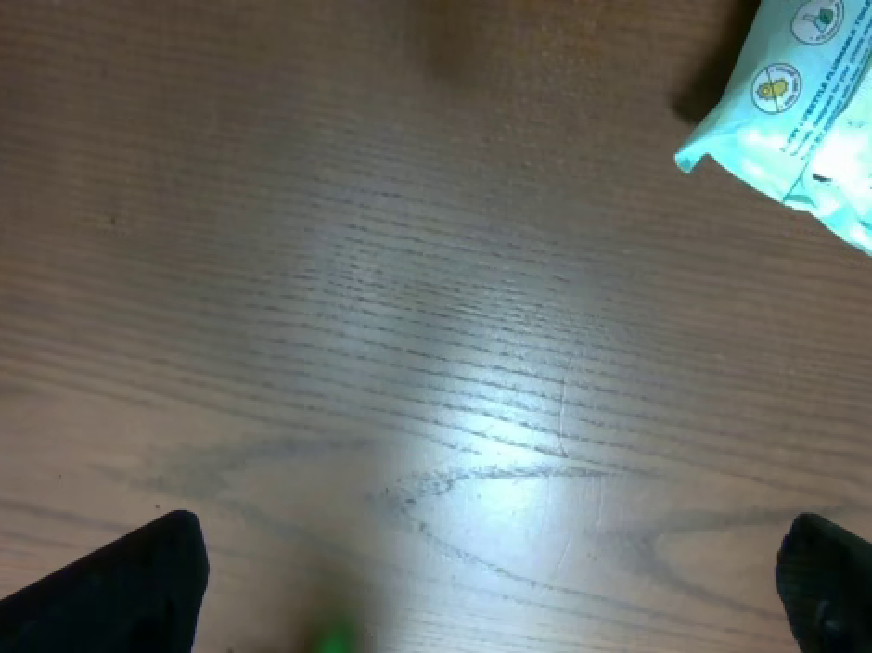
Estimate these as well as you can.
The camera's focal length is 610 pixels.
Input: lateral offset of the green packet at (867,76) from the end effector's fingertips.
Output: Right 10.4 centimeters
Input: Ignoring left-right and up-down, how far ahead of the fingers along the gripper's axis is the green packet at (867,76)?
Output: 10.5 centimeters
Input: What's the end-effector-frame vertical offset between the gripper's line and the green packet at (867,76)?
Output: Up 6.4 centimeters
